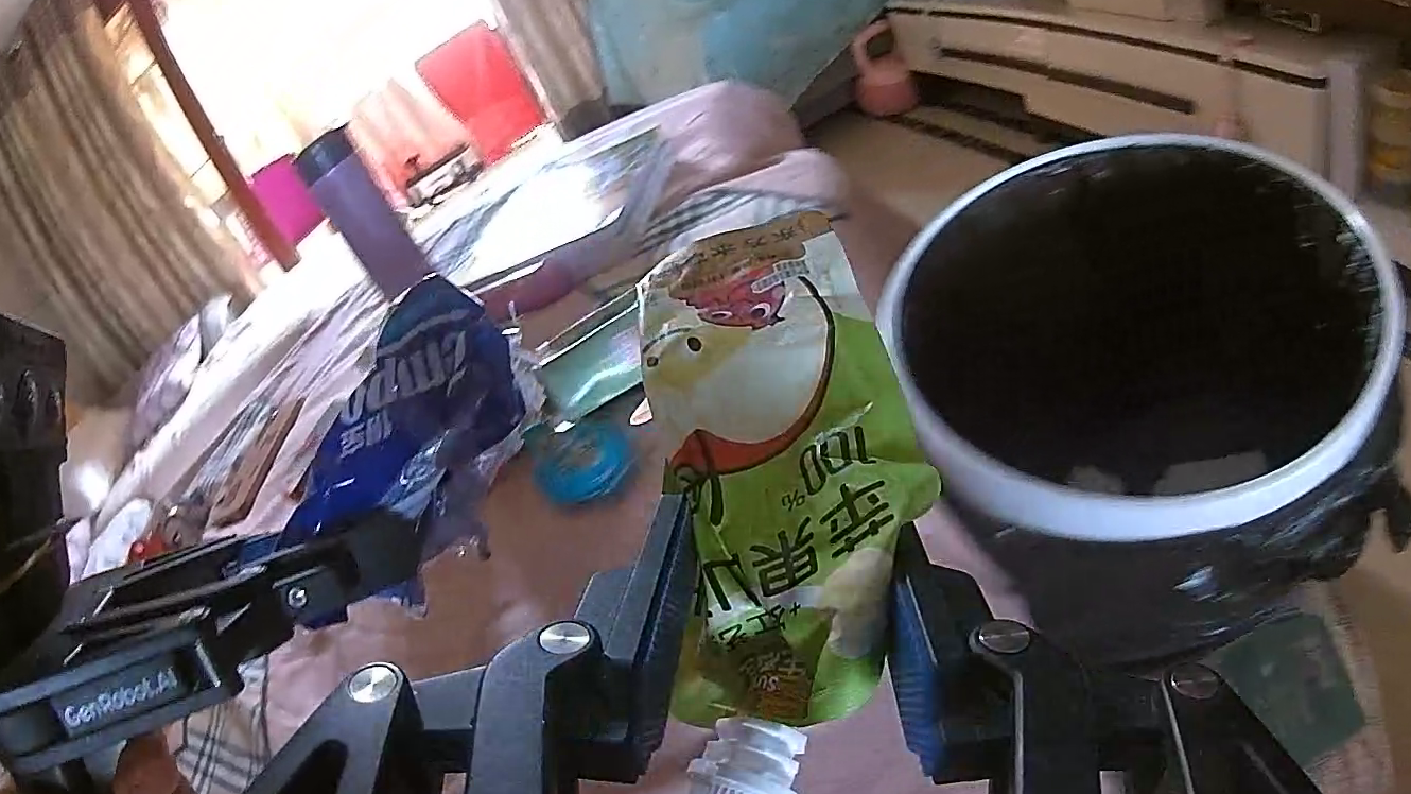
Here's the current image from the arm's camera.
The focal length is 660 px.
**If the green juice pouch were knocked directly away from the blue wrapper, would it slide toward the left or right edge of the picture?**
Right

**If the blue wrapper were pushed sideways until it fit snugly against the green juice pouch, which way would it travel in the photo, right or left?**
Right

